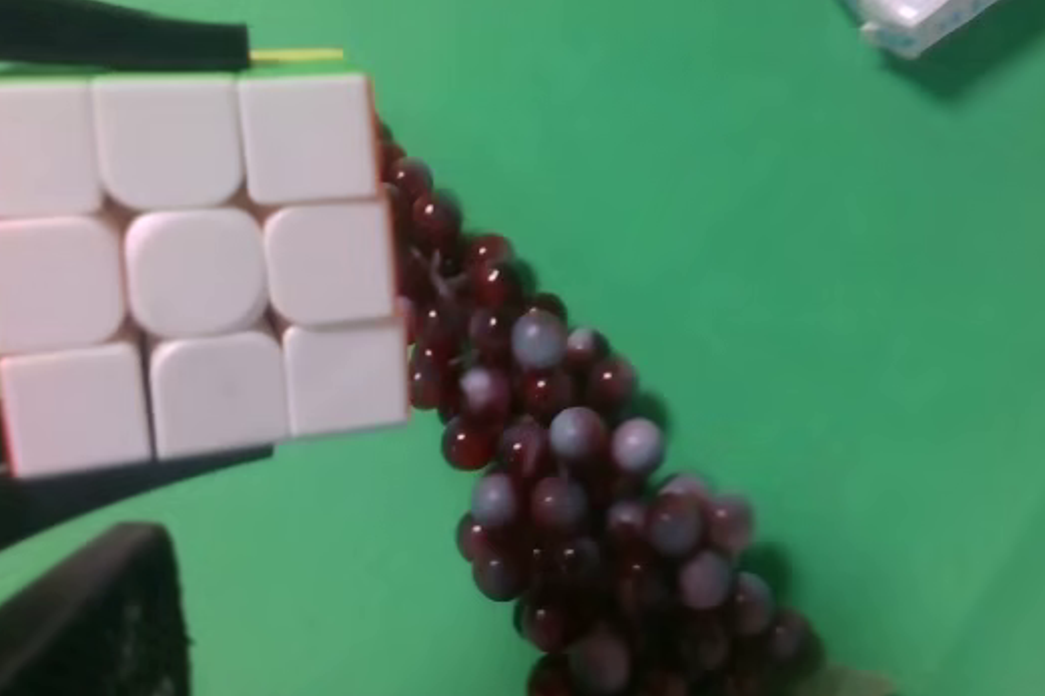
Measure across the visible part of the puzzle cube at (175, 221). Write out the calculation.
Real span ~ 5.6 cm
Opposite edges: (156, 76), (206, 452)
Span in pixels = sqrt((206 - 156)**2 + (452 - 76)**2) = 379 px
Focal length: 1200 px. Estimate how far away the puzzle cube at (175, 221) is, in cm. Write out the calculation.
Distance = focal length * real span / span in pixels = 1200 * 5.6 / 379 = 17.7 cm
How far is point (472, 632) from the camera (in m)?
0.427
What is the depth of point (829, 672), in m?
0.394
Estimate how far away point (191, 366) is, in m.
0.179
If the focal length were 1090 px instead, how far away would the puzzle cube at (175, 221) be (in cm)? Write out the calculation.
Distance = focal length * real span / span in pixels = 1090 * 5.6 / 379 = 16.1 cm
